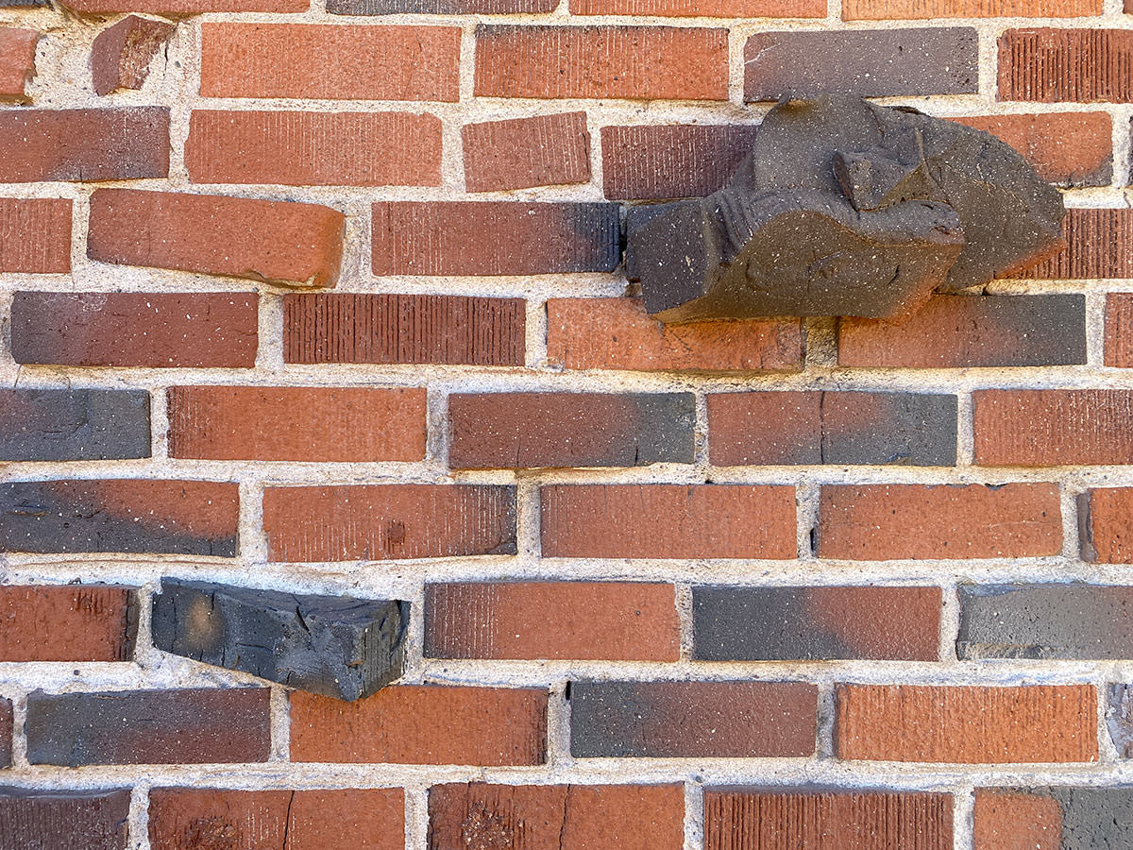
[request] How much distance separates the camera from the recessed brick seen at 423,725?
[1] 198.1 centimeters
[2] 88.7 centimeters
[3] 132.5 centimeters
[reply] 2
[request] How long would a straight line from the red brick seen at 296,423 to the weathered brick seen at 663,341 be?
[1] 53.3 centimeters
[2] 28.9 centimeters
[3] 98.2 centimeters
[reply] 2
